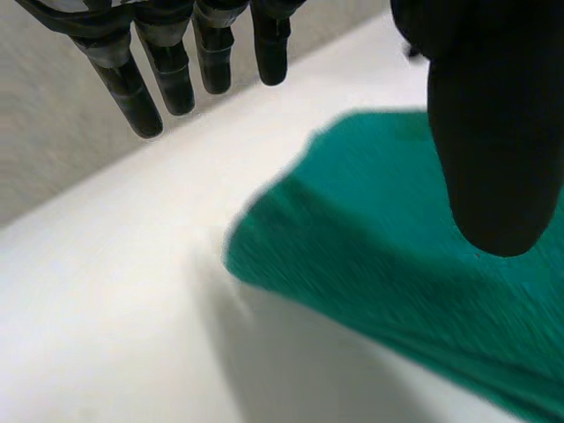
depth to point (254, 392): 17 cm
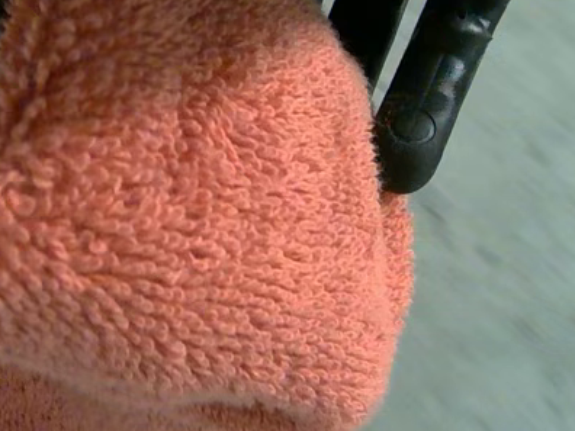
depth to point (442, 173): 57 cm
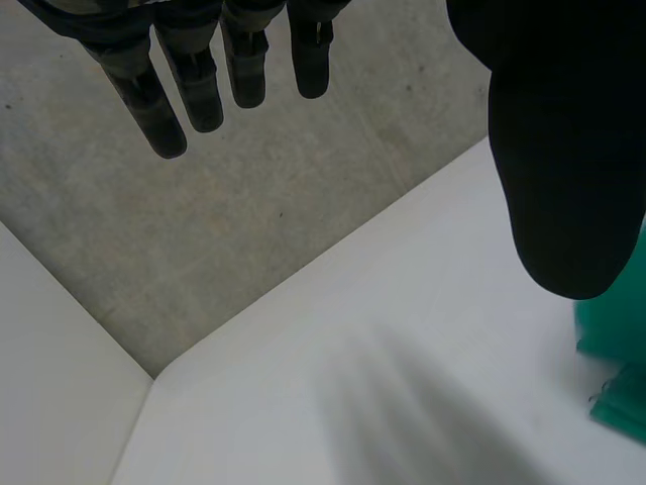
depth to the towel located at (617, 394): 20 cm
